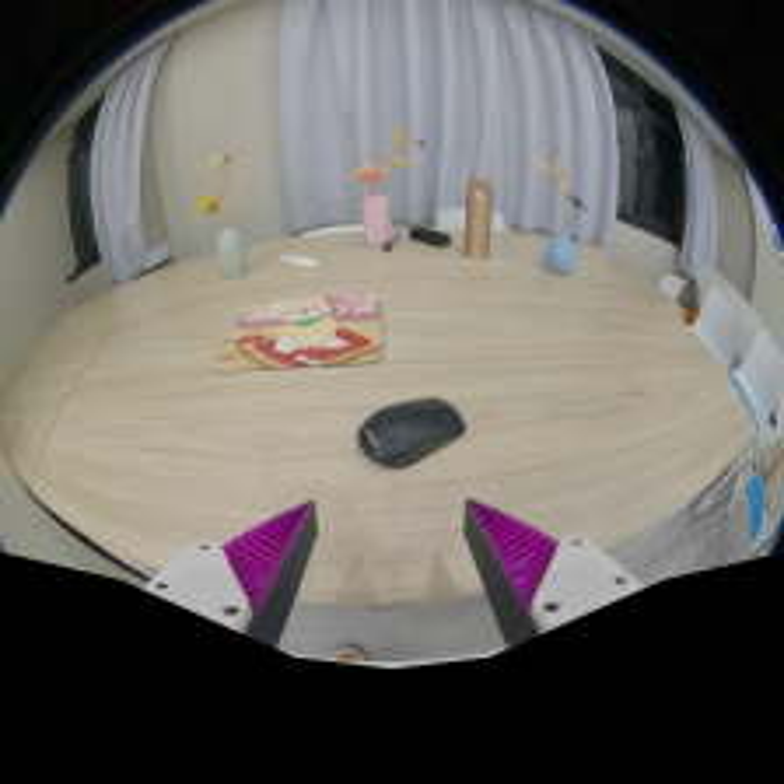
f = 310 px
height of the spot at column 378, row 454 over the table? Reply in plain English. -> Measured up from the table, the spot at column 378, row 454 is at 1.9 cm.
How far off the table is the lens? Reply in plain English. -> The lens's height over the table is 25.1 cm.
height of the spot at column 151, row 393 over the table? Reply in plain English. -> Relative to the table, the height of the spot at column 151, row 393 is 0.0 cm.
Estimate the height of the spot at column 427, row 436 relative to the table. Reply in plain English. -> Measured up from the table, the spot at column 427, row 436 is at 2.0 cm.
